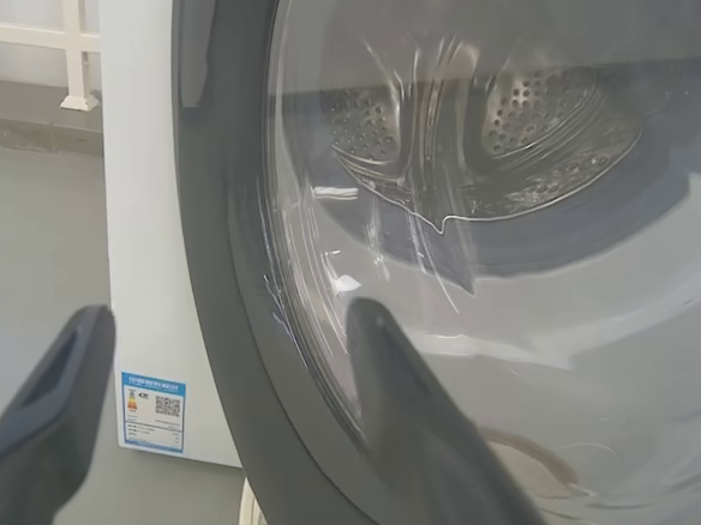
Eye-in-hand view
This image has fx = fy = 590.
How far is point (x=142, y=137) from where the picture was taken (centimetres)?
43.1 cm
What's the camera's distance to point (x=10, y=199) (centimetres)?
92.4 cm
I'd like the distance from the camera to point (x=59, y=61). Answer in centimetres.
104.2 cm
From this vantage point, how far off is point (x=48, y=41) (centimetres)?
97.0 cm
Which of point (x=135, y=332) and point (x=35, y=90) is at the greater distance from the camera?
point (x=35, y=90)
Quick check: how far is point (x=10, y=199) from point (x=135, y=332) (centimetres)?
56.1 cm
